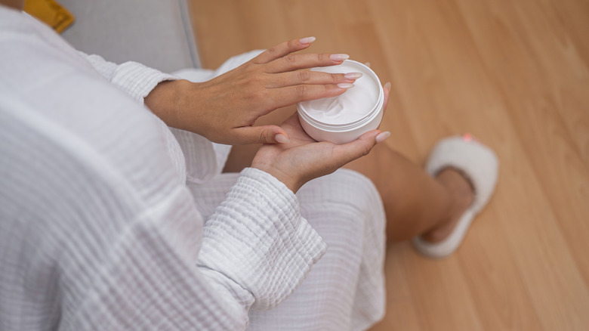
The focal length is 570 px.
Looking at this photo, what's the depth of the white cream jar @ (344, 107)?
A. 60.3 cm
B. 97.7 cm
A
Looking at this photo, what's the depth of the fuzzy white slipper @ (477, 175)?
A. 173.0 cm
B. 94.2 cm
B
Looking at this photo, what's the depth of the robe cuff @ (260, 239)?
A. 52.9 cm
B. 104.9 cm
A
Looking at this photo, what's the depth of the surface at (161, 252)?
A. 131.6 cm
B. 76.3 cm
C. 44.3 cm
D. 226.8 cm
C
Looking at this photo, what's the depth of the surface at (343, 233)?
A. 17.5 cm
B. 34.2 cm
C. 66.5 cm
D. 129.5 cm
C
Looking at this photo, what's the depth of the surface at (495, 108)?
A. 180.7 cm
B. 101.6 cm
B
